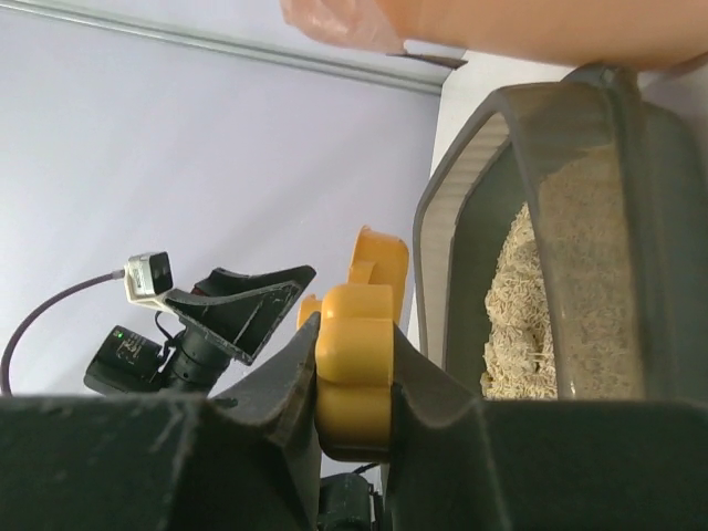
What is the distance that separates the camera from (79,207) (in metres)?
0.849

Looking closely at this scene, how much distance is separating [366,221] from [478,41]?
68.4 cm

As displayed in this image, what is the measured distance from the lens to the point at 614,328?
0.190 metres

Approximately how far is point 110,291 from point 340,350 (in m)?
0.902

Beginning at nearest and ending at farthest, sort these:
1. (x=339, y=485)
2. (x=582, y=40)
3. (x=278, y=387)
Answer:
(x=278, y=387) < (x=582, y=40) < (x=339, y=485)

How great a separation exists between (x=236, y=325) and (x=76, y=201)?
659 millimetres

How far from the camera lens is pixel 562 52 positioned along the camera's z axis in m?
0.241

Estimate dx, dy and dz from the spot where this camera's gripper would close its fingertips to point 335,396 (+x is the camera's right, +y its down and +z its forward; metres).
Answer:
(-0.003, 0.011, -0.054)

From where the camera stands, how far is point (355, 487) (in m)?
0.582

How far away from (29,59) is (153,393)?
824mm

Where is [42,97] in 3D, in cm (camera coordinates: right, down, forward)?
(-62.2, -33.9, 84.6)

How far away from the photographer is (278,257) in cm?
89.3

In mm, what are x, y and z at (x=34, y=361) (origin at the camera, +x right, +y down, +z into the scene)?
(-628, 181, 833)

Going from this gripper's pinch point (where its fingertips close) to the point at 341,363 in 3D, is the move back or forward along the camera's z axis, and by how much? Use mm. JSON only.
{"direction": "back", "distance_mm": 56}

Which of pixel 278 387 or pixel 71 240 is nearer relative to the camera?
pixel 278 387

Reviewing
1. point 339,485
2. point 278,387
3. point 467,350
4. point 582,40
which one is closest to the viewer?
point 278,387

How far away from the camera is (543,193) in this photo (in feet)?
0.711

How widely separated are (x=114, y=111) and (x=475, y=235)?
31.09 inches

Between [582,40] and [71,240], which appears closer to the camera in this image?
[582,40]

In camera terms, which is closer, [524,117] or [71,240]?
[524,117]

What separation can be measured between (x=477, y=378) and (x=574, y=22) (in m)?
0.301

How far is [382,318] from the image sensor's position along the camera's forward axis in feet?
0.336

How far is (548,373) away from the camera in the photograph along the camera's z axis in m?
0.313

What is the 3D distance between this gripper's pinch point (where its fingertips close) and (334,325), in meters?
0.052

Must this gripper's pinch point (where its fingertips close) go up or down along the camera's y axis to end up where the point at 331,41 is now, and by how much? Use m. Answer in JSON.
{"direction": "up", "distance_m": 0.138}

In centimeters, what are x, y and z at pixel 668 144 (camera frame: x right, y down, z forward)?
(17.1, -6.8, 23.3)

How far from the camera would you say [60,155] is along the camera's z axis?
0.847 meters
